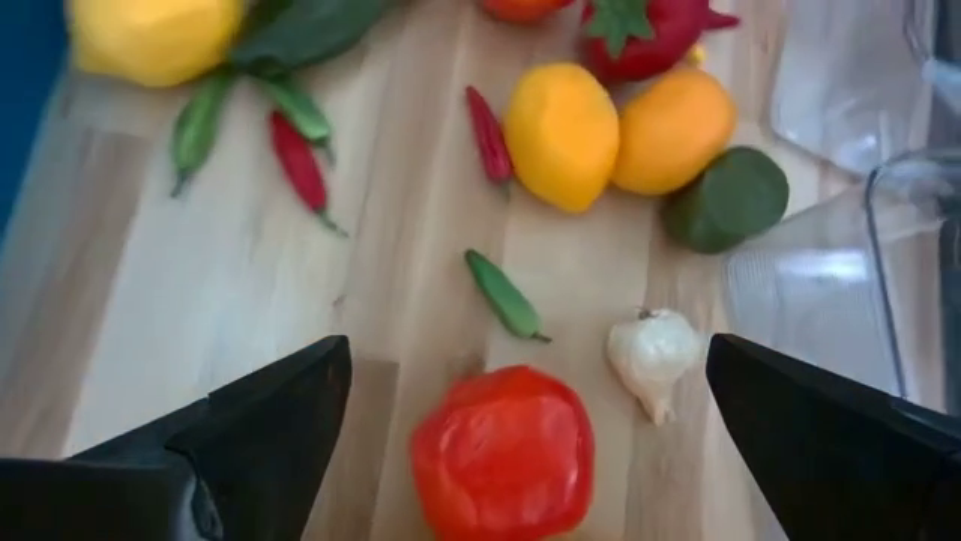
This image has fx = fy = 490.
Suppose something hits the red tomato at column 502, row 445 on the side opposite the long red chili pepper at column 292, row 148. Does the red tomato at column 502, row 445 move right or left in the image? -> left
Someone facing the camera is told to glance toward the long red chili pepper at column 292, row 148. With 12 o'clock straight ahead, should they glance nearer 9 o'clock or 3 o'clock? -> 3 o'clock
